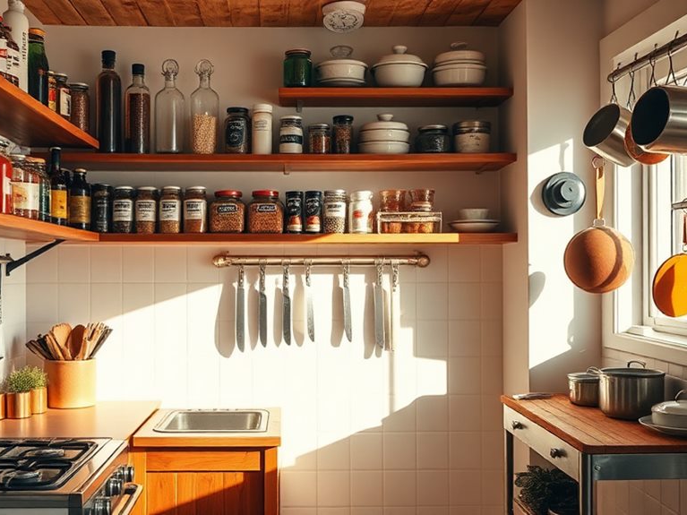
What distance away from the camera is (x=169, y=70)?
10.1ft

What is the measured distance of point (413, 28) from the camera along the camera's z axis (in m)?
3.28

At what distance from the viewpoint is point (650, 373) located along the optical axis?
236 centimetres

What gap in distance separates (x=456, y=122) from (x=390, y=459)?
1325 mm

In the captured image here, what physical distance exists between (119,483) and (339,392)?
3.89ft

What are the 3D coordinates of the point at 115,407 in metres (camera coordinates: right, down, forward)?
(-0.83, 0.55, 3.09)

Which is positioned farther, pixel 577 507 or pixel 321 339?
pixel 321 339

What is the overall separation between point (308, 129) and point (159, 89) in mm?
595

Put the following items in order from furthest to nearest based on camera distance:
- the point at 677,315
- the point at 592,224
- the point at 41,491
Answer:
the point at 592,224
the point at 677,315
the point at 41,491

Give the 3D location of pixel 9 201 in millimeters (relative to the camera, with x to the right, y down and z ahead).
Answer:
(-877, -146, 2204)

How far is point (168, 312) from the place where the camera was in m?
3.25

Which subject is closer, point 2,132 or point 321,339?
point 2,132

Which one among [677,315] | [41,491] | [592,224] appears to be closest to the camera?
[41,491]

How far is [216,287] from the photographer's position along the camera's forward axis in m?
3.25

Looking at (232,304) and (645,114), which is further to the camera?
(232,304)

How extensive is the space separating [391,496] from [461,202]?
1166mm

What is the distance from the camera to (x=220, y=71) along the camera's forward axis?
3.23 metres

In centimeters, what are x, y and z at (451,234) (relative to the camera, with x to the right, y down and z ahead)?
(38, -8, 303)

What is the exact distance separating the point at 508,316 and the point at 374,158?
2.59 ft

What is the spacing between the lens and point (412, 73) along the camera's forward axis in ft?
10.1

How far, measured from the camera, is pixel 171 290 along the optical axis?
325 cm

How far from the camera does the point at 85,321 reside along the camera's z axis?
127 inches

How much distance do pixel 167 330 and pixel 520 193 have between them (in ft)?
4.66
